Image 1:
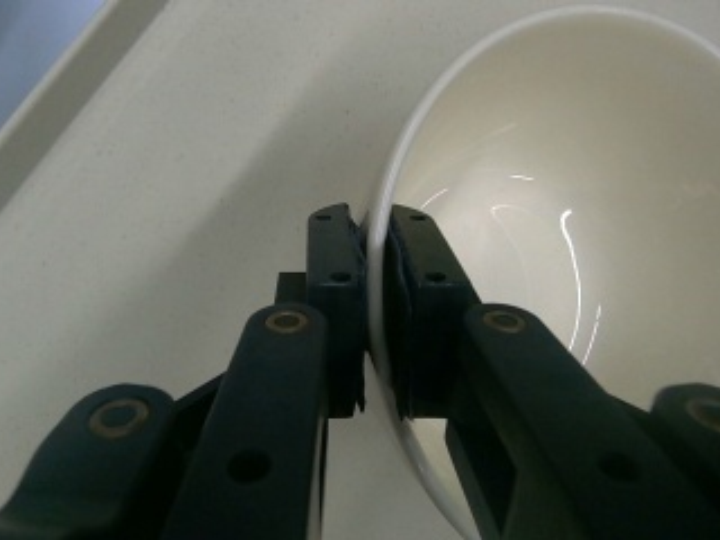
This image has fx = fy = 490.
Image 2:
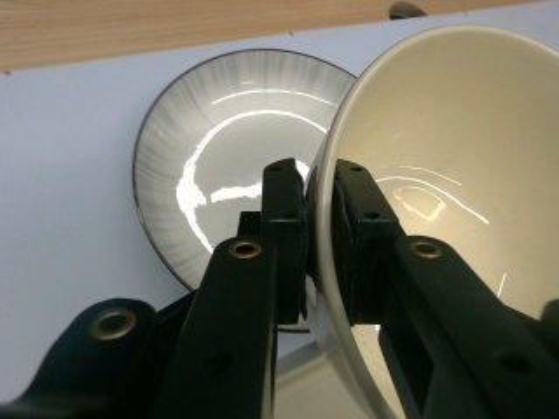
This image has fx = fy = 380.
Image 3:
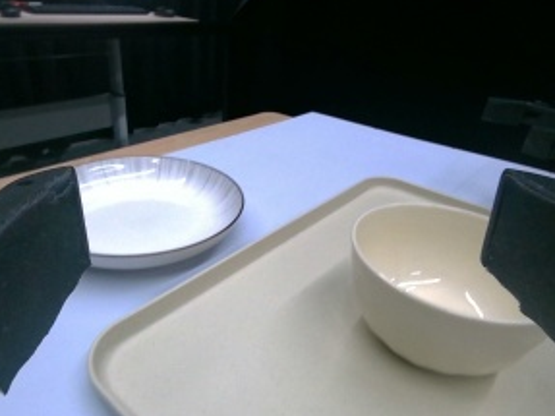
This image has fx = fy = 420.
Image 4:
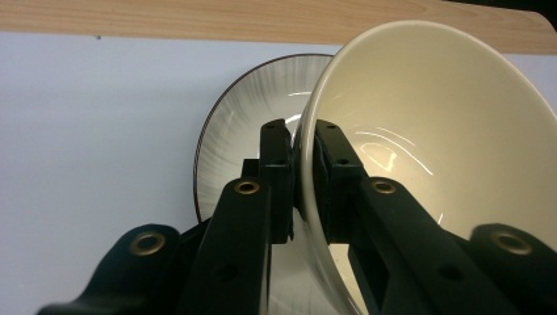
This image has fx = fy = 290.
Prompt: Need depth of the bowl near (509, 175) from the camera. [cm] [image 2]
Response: 12.8 cm

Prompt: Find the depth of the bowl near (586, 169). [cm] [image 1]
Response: 13.6 cm

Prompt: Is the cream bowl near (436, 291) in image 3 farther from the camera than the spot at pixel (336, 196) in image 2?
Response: yep

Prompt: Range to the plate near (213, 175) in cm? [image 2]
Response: 24.1 cm

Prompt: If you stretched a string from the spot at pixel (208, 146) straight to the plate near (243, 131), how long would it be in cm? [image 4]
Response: 3.2 cm

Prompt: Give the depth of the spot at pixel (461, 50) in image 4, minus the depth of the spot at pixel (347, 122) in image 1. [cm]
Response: -5.2 cm

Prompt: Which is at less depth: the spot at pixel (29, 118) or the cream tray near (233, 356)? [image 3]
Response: the cream tray near (233, 356)

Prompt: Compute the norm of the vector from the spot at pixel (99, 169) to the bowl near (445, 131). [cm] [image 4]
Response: 18.3 cm

